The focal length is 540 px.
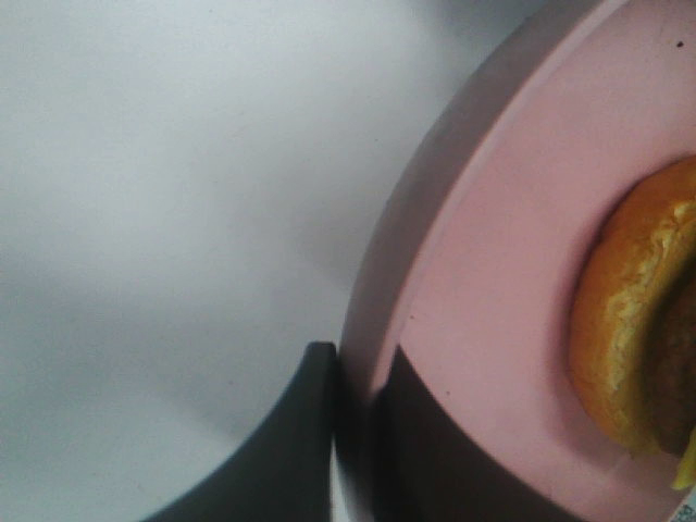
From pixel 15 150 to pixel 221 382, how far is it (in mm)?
129

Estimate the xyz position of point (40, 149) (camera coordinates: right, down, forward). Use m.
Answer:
(-0.106, -0.031, 0.189)

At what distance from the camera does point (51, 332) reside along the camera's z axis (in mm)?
210

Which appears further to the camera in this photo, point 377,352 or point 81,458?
point 81,458

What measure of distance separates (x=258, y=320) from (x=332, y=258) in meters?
0.045

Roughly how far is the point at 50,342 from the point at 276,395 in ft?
0.347

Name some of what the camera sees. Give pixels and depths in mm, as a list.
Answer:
- burger (631, 327): 135 mm

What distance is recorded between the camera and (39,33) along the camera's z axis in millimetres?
178

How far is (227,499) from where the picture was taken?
0.063 metres

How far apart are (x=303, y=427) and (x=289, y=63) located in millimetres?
171

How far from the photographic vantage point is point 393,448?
77mm

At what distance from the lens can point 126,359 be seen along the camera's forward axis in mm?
227

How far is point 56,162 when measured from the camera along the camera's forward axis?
0.632 feet

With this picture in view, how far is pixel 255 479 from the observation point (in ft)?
0.223

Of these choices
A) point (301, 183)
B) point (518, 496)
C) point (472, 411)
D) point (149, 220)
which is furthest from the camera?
point (301, 183)

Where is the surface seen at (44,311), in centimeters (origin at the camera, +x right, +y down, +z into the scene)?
(-11.5, 2.7, 20.6)

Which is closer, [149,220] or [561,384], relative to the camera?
[561,384]

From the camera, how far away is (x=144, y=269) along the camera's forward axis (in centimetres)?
21.8
